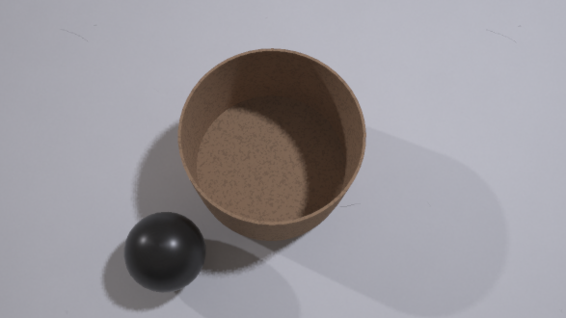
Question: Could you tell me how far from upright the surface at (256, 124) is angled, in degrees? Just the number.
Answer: 90

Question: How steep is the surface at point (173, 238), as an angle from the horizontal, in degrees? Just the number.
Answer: 23

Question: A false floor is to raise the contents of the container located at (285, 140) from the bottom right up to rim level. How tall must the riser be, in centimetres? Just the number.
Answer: 4.7

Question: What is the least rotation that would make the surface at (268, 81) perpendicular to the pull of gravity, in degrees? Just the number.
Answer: 88

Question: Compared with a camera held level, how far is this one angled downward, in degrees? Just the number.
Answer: 71

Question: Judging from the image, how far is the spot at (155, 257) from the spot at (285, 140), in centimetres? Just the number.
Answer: 10.0

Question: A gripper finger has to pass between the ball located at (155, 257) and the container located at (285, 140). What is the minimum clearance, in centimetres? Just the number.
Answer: 1.0

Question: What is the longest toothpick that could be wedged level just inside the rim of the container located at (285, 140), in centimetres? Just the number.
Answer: 8.5

